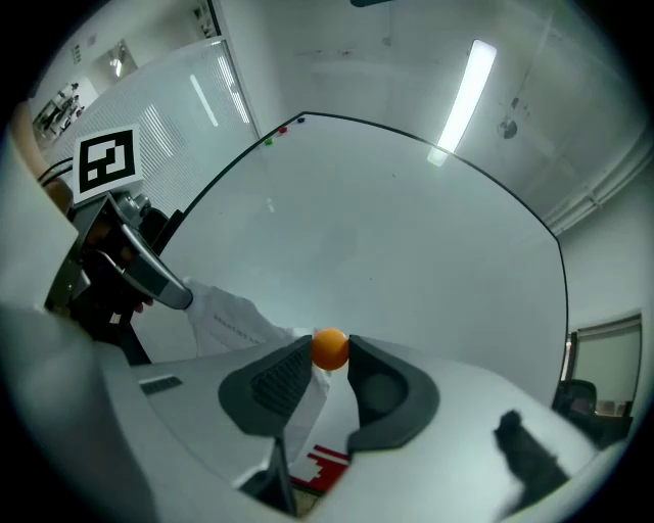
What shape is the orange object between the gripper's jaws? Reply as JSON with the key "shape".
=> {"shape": "round"}
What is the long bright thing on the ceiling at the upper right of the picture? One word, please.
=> Light
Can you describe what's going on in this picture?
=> A wide fisheye view shows a gripper with dark jaws holding a small orange ball above a white surface. A large whiteboard with a dark frame fills the middle, and a second robotic device with a black-and-white square marker is on the left. A bright strip light shines from the ceiling.
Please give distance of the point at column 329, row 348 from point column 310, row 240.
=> 17.9 centimeters
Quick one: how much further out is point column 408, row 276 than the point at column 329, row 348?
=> 11.7 centimeters
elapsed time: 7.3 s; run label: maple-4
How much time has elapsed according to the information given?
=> The elapsed time is 7.3 s.
